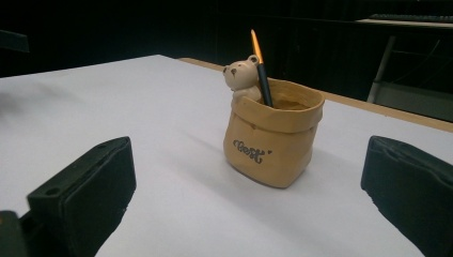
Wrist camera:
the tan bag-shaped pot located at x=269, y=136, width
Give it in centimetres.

7.3

